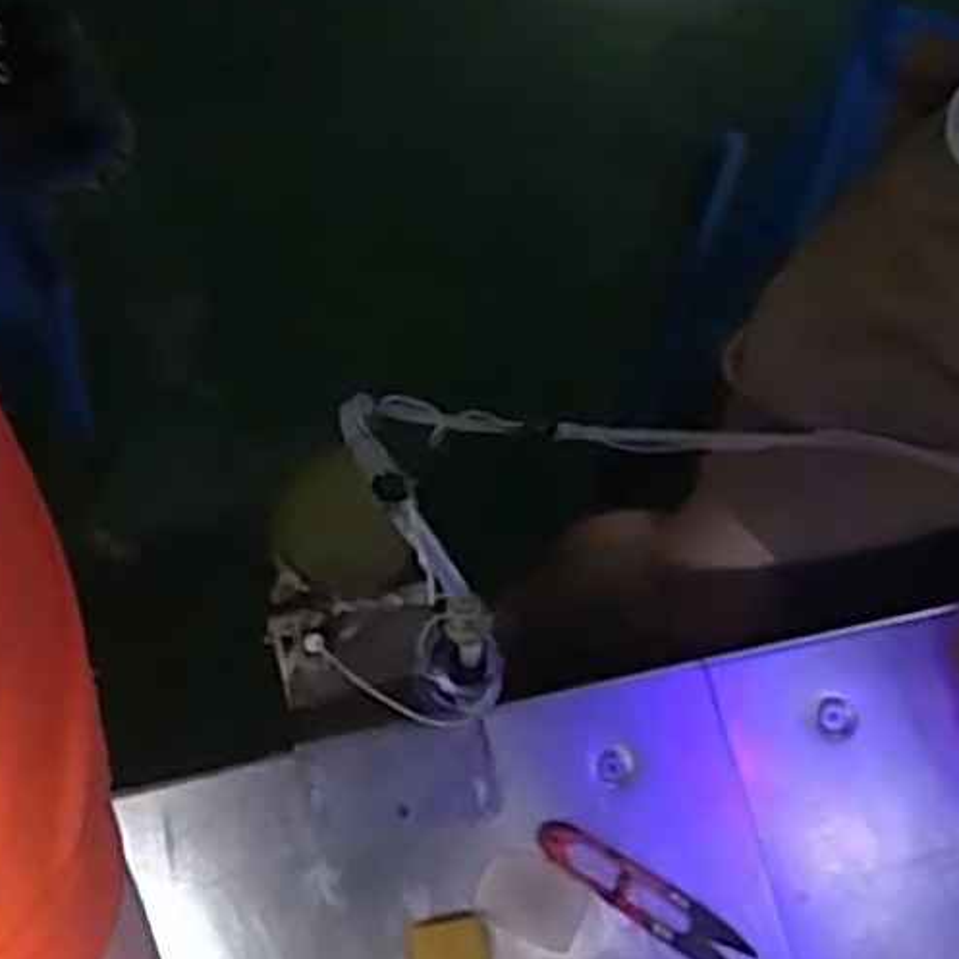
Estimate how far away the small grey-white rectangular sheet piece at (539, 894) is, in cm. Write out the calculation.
Opposite edges: (481, 877), (586, 920)
Actual span ≈ 5.0 cm
Span in the image = √((586 − 481)² + (920 − 877)²) = 113 px
Focal length ≈ 1230 px
Depth = focal length × actual span / span in the image = 1230 × 5.0 / 113 = 54.4 cm
